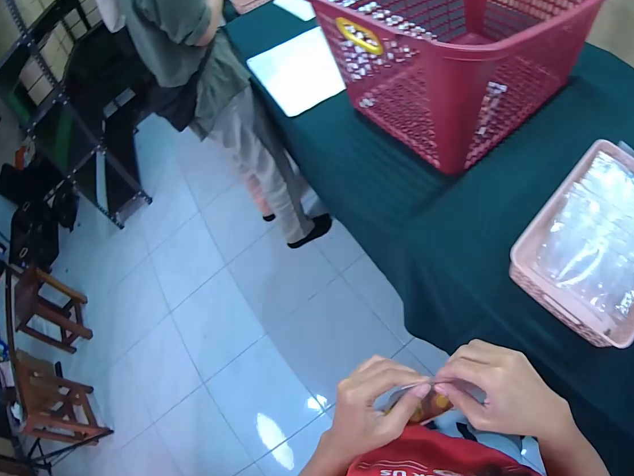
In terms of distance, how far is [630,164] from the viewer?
0.412 meters

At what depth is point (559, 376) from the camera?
0.401m

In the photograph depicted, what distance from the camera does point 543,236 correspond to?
466 millimetres

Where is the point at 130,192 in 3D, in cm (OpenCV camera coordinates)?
(-116.6, -22.8, 191.2)

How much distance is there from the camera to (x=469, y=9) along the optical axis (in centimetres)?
71.4

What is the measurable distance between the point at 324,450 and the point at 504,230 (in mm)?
428

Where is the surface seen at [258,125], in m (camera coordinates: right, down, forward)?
(-0.189, -0.325, 1.009)

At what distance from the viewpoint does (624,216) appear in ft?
1.286

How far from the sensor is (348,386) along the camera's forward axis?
278 millimetres

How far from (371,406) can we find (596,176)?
506 millimetres

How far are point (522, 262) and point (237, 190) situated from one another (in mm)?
1525

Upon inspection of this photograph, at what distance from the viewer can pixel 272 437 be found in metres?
1.263

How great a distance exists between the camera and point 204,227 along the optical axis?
174.4cm

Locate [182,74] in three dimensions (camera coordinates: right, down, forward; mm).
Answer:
(-347, -367, 737)

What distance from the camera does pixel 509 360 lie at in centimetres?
23.1
